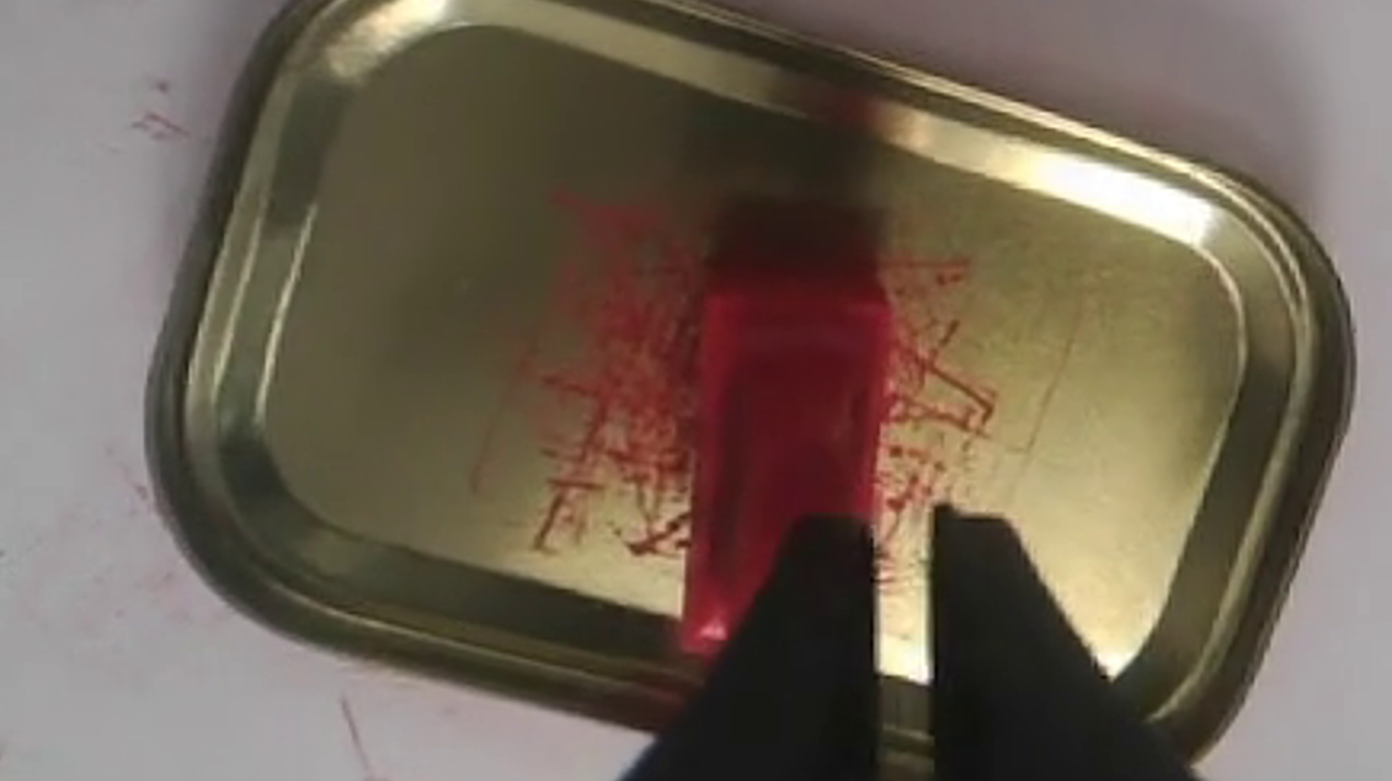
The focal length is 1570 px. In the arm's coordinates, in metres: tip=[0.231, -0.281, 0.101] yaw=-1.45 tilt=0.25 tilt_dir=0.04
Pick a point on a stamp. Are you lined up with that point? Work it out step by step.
Stamp: pixel (792, 360)
Where the gripper would land: (882, 451)
Offset right in the picture: about -0.010 m
Offset up in the picture: about 0.010 m
Picture right, in the arm's axes = (cos(yaw), sin(yaw)) = (cos(-1.45), sin(-1.45)) = (0.121, -0.993)
Picture up, in the arm's axes = (-sin(yaw), cos(yaw)) = (0.993, 0.121)
Move = offset right * picture right + offset up * picture up = -0.010 * (0.121, -0.993) + 0.010 * (0.993, 0.121) = (0.009, 0.011) m
Goal = tip + move = (0.231, -0.281) + (0.009, 0.011) = (0.240, -0.270) m
Length of the move = sqrt(0.009^2 + 0.011^2) = 0.014 m
Lined up (within 0.02 m)? 0.014 < 0.02, so yes
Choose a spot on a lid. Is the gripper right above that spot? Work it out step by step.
Lid: pixel (222, 318)
Where the gripper would land: (882, 451)
Offset right in the picture: about -0.074 m
Offset up in the picture: about 0.013 m
Picture right, in the arm's axes = (cos(yaw), sin(yaw)) = (cos(-1.45), sin(-1.45)) = (0.121, -0.993)
Picture up, in the arm's axes = (-sin(yaw), cos(yaw)) = (0.993, 0.121)
Move = offset right * picture right + offset up * picture up = -0.074 * (0.121, -0.993) + 0.013 * (0.993, 0.121) = (0.004, 0.075) m
Goal = tip + move = (0.231, -0.281) + (0.004, 0.075) = (0.235, -0.206) m
Length of the move = sqrt(0.004^2 + 0.075^2) = 0.075 m
Lined up (within 0.02 m)? 0.075 >= 0.02, so no
